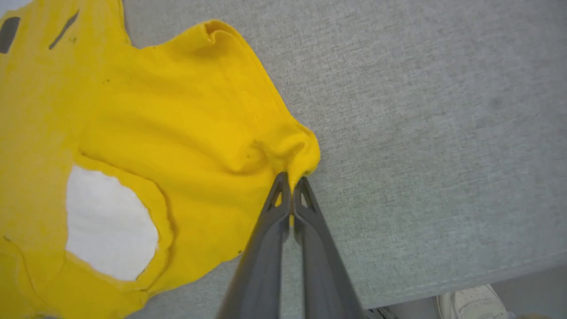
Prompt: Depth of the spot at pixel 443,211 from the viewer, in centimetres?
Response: 10.5 cm.

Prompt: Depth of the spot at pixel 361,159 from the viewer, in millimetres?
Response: 107 mm.

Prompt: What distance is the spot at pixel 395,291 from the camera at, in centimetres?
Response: 11.3 cm.

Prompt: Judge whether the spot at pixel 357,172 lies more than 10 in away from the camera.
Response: No.

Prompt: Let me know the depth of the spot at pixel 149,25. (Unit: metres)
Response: 0.119 m.

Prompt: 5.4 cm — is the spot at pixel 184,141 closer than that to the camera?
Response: No.

